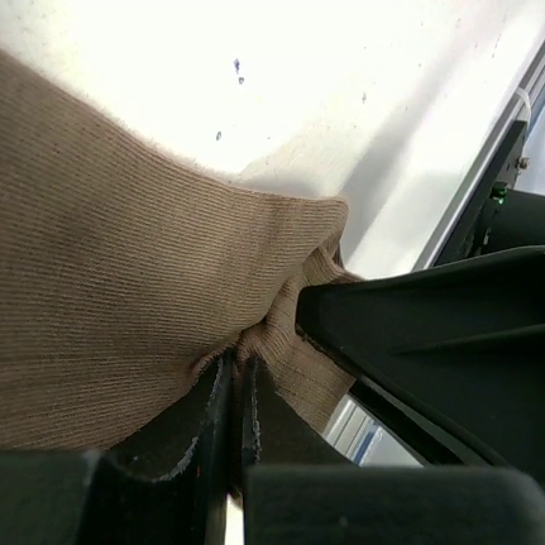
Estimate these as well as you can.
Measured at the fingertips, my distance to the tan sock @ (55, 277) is 6.8 cm.
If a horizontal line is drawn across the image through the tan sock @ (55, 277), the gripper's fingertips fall below it.
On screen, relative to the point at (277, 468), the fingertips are higher.
